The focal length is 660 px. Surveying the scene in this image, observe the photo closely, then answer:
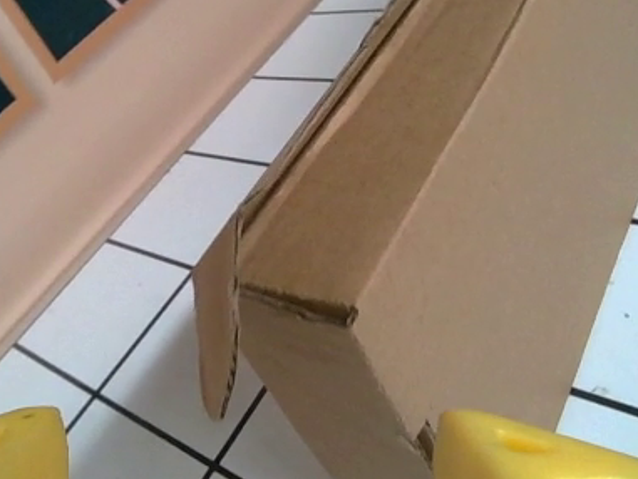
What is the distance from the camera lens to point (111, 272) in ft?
1.50

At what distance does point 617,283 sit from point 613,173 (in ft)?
0.17

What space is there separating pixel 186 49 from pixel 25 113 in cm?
16.2

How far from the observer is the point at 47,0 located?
1.486 ft

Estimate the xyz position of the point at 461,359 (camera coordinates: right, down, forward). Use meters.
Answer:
(0.041, 0.035, 0.202)

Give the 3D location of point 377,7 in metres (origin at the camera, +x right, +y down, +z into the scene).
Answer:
(0.051, -0.206, 0.586)

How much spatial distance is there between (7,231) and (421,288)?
0.38 meters

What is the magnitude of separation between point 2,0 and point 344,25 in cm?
29.0

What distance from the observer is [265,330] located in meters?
0.18

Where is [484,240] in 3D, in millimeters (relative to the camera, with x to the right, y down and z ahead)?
(49, 0, 206)

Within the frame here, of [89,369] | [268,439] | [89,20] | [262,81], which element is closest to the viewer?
[268,439]

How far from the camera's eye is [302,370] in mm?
186

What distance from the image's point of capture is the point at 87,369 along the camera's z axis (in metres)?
0.40

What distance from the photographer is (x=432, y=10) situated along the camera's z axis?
0.752 feet

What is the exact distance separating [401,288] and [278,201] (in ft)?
0.14

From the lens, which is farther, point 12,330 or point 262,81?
point 262,81

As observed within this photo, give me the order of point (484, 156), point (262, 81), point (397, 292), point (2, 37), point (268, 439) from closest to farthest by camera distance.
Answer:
point (397, 292), point (484, 156), point (268, 439), point (2, 37), point (262, 81)

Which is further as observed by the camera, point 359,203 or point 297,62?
point 297,62

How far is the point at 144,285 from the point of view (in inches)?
17.16

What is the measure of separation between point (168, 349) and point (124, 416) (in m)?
0.04

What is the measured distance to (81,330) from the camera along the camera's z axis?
427 mm

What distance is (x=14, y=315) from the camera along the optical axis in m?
0.47

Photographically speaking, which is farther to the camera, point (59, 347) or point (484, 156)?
point (59, 347)
